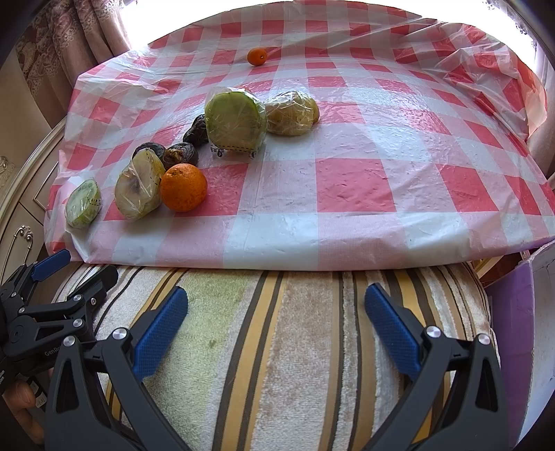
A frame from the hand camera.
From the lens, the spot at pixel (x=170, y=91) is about 14.3 in away.
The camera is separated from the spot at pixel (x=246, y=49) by 15.2 in.
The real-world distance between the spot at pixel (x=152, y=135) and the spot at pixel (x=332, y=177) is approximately 10.8 in.
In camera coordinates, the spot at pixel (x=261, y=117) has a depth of 6.0 in.
